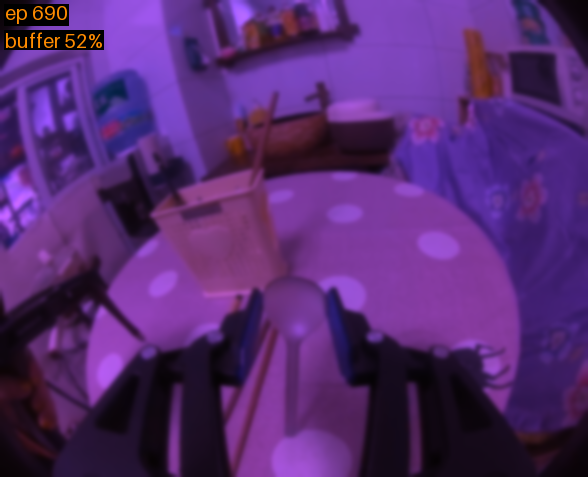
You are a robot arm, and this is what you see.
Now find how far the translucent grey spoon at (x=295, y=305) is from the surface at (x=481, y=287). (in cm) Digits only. 27.4
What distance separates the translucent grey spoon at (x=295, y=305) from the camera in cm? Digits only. 11.6
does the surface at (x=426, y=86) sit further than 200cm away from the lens No
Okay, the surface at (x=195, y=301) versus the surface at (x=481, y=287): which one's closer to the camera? surface at (x=481, y=287)
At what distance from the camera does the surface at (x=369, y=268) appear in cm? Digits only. 30.9
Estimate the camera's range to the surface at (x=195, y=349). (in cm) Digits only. 6.9
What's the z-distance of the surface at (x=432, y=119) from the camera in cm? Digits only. 59.0
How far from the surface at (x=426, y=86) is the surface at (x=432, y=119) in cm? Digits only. 49.4
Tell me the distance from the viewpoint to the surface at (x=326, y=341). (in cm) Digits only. 23.2
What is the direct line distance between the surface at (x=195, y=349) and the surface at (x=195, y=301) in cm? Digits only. 29.1
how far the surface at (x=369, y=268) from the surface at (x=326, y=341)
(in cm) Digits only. 12.7
